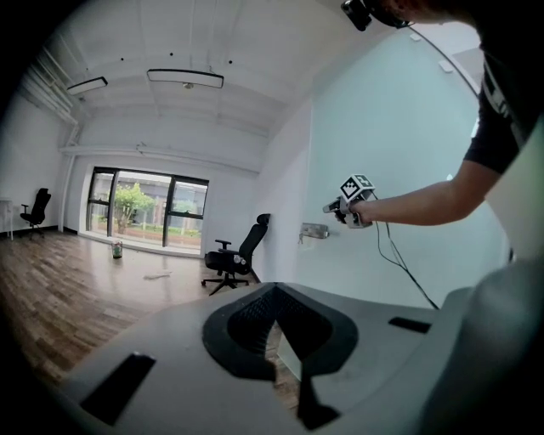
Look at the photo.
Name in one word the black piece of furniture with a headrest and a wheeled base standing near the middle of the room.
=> Chair
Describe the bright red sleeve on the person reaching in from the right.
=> The person's sleeve is black, not bright red.
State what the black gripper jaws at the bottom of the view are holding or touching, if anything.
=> The gripper does not appear to be holding anything.
Work out whether the spot @ (314, 229) or the point at (371, 216) is the more distant one. Answer in JSON.
=> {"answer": "spot @ (314, 229)"}
